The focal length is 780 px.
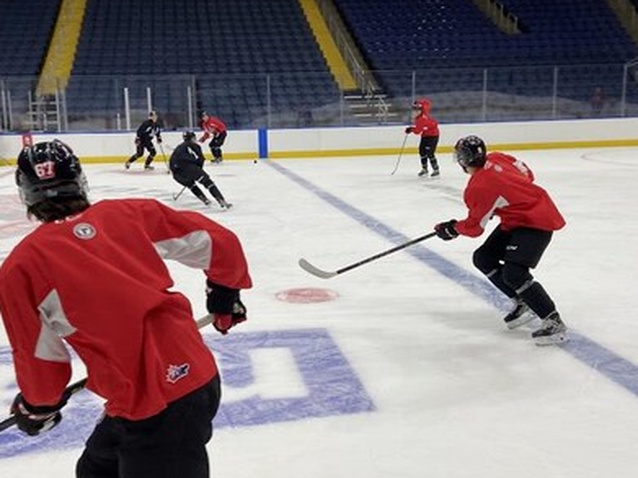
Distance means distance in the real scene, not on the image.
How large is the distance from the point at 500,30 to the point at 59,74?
38.2 feet

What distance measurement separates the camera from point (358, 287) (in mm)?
4970

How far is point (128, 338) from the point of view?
5.01 feet

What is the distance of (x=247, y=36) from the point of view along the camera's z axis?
20.2m

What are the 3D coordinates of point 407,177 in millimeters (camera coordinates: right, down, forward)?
(1303, -922, 11642)

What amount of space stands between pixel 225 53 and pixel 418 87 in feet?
18.6

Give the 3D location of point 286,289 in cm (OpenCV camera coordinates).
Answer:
(-21, 32, 493)

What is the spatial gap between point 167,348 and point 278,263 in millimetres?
4145

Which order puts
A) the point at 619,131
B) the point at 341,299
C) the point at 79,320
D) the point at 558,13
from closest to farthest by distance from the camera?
the point at 79,320 < the point at 341,299 < the point at 619,131 < the point at 558,13

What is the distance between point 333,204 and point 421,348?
5081 mm

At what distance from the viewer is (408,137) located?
16.0 meters

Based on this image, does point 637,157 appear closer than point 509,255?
No

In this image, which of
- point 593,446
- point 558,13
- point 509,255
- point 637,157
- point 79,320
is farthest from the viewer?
point 558,13

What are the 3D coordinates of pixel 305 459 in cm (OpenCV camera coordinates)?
(-5, 74, 263)

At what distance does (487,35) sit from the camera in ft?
67.5

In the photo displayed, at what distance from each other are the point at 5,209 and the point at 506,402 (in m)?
7.19

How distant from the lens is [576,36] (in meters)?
20.7

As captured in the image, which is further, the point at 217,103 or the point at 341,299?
the point at 217,103

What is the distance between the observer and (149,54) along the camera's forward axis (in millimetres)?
18797

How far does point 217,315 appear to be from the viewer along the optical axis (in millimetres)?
1928

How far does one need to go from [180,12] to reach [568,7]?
10.8 m

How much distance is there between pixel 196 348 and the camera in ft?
5.47

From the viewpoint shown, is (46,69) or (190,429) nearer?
(190,429)
